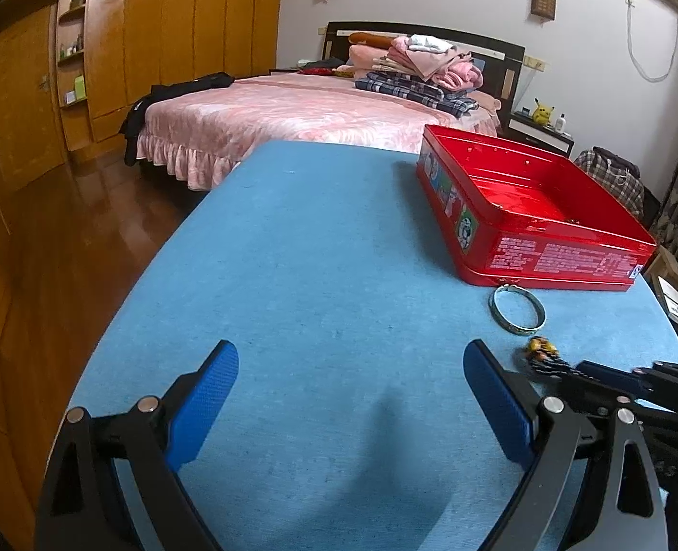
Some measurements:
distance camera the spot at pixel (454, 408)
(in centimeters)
14.1 cm.
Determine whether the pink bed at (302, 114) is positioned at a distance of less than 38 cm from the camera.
No.
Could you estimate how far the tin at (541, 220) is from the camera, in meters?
0.169 m.
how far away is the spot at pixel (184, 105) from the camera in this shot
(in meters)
0.955 m.
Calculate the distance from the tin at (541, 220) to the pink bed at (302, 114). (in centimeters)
74.4 cm.
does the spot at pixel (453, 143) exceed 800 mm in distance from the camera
No.
